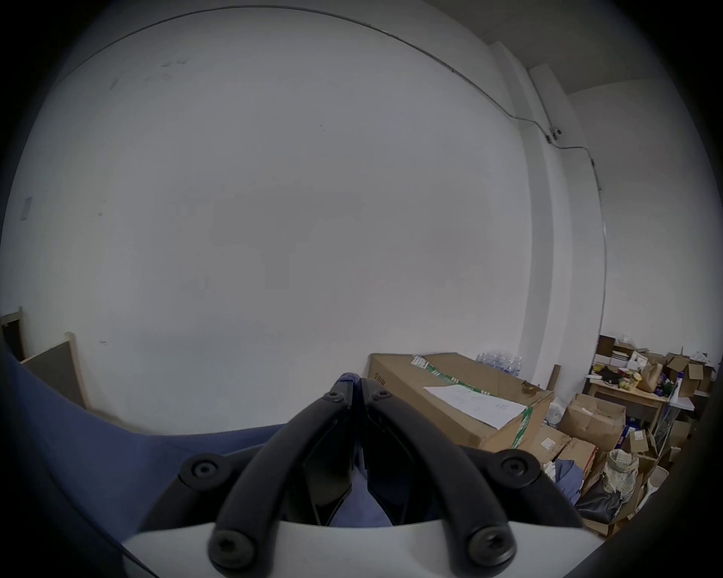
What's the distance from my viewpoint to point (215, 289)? 65.9 centimetres
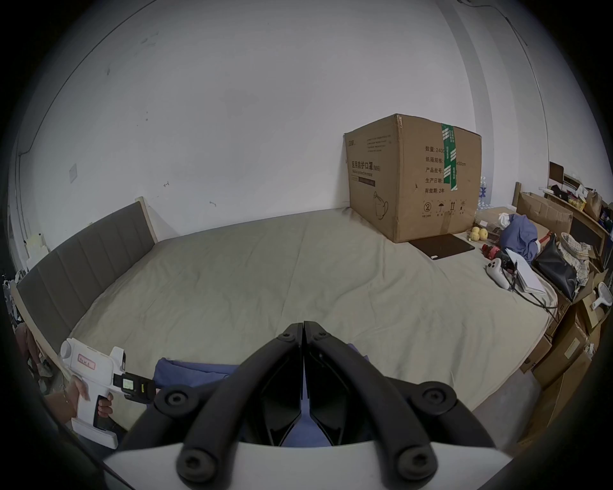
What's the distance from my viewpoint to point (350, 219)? 98.2 centimetres
